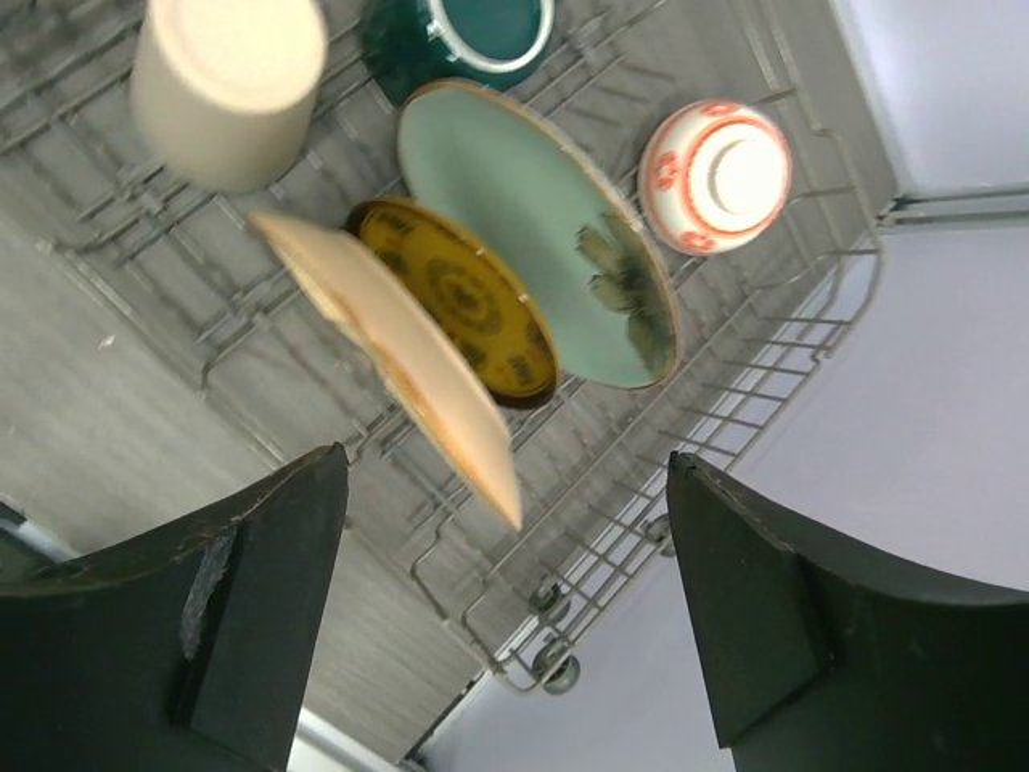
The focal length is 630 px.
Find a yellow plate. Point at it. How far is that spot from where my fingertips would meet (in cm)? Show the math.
Where the fingertips would meet: at (505, 461), depth: about 14.9 cm
Yellow plate: at (467, 288), depth: about 35.1 cm
Forward = object depth - fingertip depth = 35.1 - 14.9 = 20.2 cm
Right of the fingertips: about -2.5 cm
Down from the fingertips: about -7.2 cm
Straight-line distance = sqrt(forward^2 + right^2 + down^2) = sqrt(20.2^2 + (-2.5)^2 + (-7.2)^2) = 21.6 cm
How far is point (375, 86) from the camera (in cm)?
38.6
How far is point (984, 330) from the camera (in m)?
0.509
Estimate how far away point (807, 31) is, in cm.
53.7
